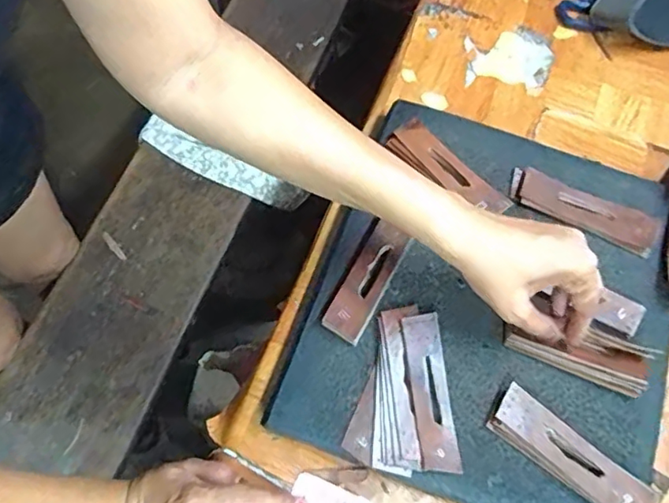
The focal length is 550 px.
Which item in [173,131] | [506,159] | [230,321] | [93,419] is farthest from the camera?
[230,321]

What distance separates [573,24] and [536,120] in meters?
0.145

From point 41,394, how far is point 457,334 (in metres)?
0.538

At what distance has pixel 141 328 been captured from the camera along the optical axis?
742mm

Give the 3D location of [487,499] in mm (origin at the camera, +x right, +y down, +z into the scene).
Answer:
(112, 183, 414)

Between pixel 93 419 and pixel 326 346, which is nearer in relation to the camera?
pixel 326 346

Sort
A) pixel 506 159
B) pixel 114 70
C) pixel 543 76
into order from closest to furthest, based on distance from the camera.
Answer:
pixel 114 70 → pixel 506 159 → pixel 543 76

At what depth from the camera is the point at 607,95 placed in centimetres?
61.6

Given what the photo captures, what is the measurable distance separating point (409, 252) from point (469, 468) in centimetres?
18.0

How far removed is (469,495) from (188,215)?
0.574 meters

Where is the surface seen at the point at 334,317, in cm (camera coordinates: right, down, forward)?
(-0.1, 5.3, 44.8)

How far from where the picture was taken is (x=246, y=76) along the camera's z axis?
0.373 meters

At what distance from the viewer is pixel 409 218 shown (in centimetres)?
38.8

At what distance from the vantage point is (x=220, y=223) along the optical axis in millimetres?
826

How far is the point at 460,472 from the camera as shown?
0.418m

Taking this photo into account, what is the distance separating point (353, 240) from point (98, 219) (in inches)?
19.01

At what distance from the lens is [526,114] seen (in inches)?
23.73

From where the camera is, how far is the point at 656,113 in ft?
2.002

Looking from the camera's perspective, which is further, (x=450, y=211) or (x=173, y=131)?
(x=173, y=131)

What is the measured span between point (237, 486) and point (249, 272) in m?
0.919

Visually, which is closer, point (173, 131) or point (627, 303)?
point (627, 303)

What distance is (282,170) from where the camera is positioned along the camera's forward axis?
392 mm

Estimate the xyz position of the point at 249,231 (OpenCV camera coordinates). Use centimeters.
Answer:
(-21.0, -4.9, 134.7)
